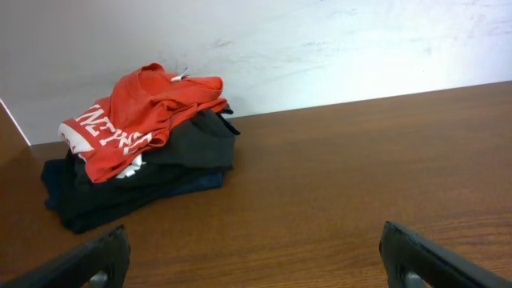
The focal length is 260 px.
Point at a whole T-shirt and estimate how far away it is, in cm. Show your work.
Pixel: (125, 126)
Opposite edges: (75, 153), (198, 77)
Size in the image = sqrt((198 - 75)^2 + (153 - 77)^2) = 145 px
Real size ≈ 20.7 cm
Depth = focal length * real size / size in the image = 260 * 20.7 / 145 = 37.1 cm
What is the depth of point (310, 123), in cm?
55.1
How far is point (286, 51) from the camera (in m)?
0.56
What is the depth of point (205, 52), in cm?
55.3
